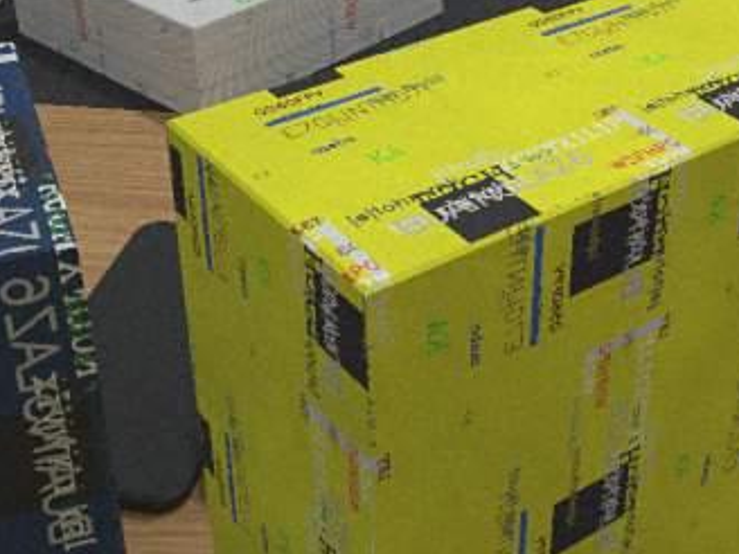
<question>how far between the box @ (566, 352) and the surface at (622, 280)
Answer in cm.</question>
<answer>approximately 1.6 cm</answer>
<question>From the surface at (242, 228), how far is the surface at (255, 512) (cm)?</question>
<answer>approximately 6.8 cm</answer>
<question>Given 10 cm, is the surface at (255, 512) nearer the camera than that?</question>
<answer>no</answer>
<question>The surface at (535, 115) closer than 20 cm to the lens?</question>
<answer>no</answer>
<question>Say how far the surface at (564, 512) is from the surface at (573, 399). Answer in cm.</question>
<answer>approximately 2.7 cm</answer>
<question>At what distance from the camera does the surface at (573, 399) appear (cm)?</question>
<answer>approximately 24.4 cm</answer>
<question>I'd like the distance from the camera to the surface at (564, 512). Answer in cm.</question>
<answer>approximately 26.0 cm</answer>
